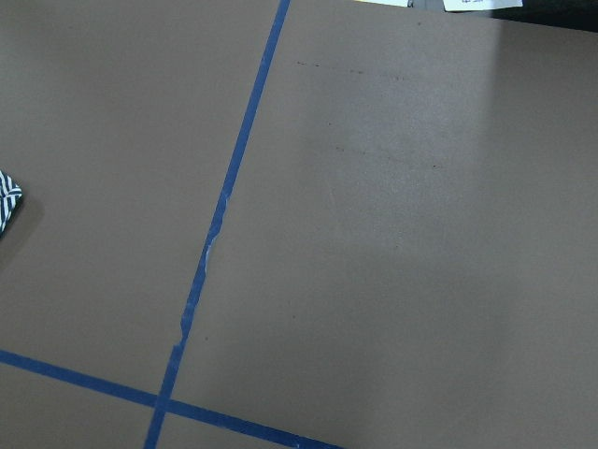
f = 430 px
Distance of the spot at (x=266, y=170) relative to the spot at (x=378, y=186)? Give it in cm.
approx. 10.1 centimeters
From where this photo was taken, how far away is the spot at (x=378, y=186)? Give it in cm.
approx. 37.8 centimeters
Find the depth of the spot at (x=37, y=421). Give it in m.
approx. 0.353 meters
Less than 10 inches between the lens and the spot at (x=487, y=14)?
no
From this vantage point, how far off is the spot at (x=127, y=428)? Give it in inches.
approx. 13.6 inches
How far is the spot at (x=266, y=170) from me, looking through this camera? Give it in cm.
approx. 39.2 centimeters
